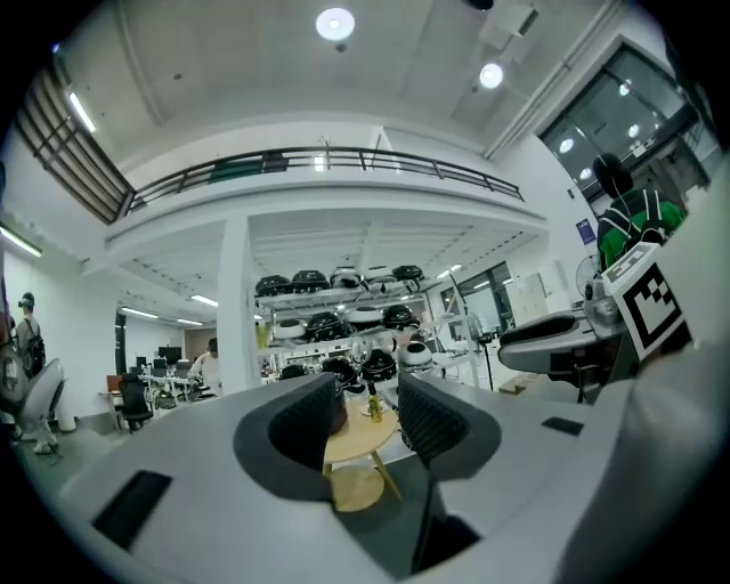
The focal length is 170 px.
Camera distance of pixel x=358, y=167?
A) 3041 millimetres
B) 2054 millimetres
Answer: B
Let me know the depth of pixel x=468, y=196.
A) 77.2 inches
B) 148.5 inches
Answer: A
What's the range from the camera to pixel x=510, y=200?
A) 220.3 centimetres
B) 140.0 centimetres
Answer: A
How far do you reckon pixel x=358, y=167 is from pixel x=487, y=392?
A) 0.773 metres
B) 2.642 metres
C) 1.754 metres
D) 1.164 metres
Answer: B
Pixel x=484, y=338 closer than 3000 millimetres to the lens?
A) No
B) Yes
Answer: B
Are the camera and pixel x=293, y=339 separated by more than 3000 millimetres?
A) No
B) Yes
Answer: A
